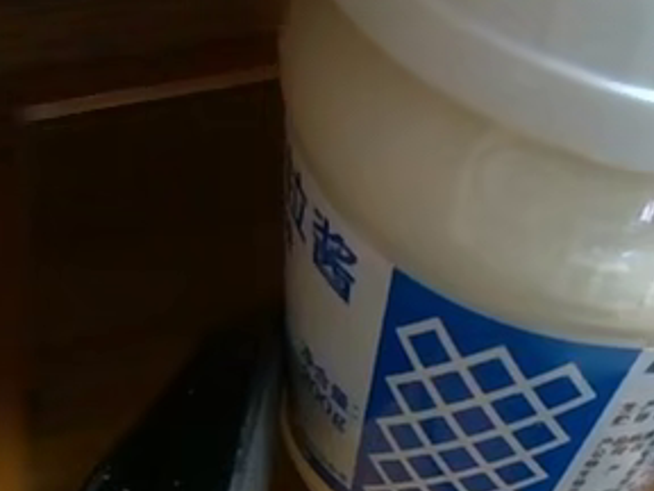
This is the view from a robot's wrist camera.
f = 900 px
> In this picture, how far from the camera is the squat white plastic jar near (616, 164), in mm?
56 mm.
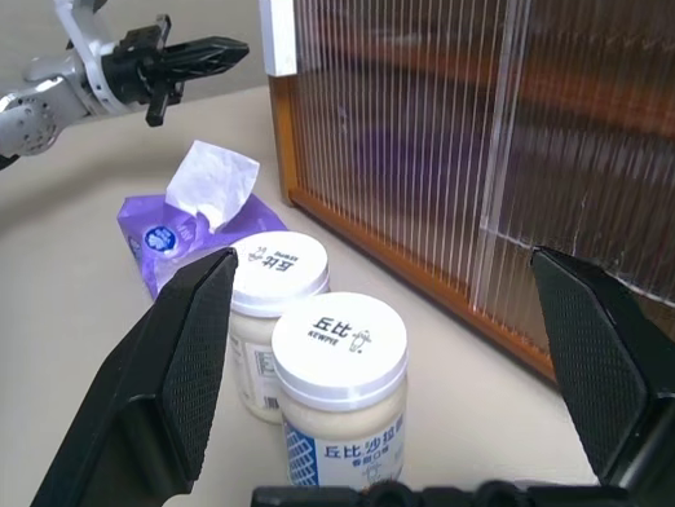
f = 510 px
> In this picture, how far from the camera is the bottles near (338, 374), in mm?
193 mm.
